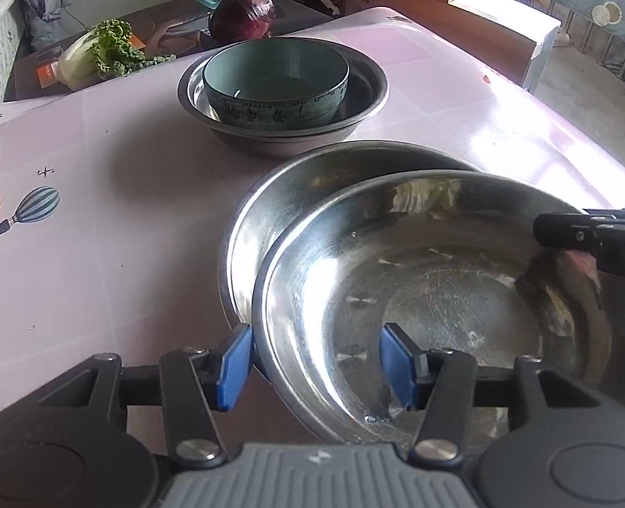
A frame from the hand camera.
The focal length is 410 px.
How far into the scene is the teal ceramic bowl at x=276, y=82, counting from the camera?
13 in.

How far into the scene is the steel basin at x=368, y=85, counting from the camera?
12 in.

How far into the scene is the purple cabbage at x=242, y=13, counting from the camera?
19 in.

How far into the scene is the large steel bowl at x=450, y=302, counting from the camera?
7 in.

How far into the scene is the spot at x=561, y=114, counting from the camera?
51 in.

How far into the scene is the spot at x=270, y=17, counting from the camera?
20 in.

